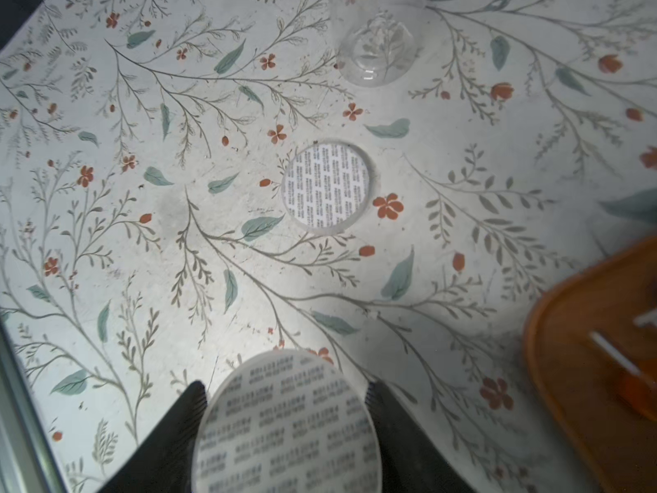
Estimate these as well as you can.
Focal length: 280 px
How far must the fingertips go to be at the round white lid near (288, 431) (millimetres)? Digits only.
17
